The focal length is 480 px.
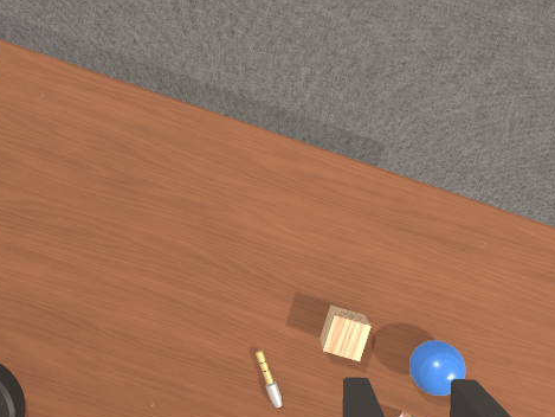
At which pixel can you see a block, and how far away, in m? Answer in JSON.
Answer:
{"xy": [344, 333], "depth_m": 0.377}

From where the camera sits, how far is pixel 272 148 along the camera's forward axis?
39.6cm

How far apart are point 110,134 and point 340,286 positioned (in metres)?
0.228

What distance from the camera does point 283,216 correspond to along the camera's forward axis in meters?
0.400

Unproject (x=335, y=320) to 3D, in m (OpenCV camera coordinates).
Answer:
(0.045, 0.088, 0.376)

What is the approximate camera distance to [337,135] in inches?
42.03

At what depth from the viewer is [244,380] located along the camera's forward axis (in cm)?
41.1

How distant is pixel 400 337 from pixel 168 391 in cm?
20.5

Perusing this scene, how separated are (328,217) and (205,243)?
10.5 cm

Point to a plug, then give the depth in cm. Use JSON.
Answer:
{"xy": [269, 380], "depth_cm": 40.3}

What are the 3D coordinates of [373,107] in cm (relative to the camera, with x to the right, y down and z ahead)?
(20.8, -21.9, 106.3)

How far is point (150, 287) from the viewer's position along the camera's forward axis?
0.406m

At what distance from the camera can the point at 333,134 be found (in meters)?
1.068

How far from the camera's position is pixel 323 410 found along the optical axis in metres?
0.413

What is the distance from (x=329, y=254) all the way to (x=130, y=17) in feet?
2.850

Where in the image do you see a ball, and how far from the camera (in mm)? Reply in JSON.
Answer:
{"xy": [436, 366], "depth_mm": 368}

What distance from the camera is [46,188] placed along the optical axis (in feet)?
1.313
